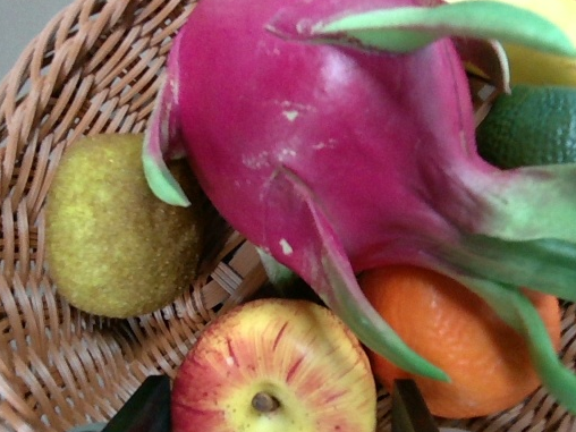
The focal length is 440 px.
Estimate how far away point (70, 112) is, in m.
0.16
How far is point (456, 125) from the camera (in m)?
0.12
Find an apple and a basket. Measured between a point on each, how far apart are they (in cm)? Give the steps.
Apple: pixel (274, 391), depth ≈ 13.5 cm
Basket: pixel (48, 367), depth ≈ 14.9 cm
Difference in the image plane ≈ 7.9 cm
Depth difference = 14.9 - 13.5 = 1.4 cm
Straight-line distance = √(difference in the image plane² + depth difference²) = √(7.9² + 1.4²) = 8.0 cm
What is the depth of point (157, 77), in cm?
18.6
